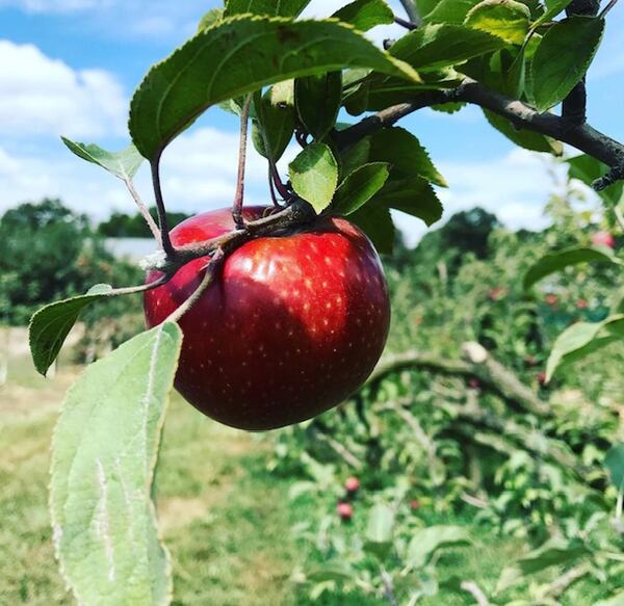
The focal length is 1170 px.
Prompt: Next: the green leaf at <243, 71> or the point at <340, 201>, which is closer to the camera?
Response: The green leaf at <243, 71>.

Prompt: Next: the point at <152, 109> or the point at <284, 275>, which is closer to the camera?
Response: The point at <152, 109>.

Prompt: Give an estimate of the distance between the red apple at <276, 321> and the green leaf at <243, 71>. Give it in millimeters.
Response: 118 millimeters.

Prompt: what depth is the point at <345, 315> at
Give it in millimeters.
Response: 452 millimeters.

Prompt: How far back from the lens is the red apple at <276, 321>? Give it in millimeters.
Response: 442 millimeters.

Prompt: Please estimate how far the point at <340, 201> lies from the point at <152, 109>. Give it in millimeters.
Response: 104 millimeters.

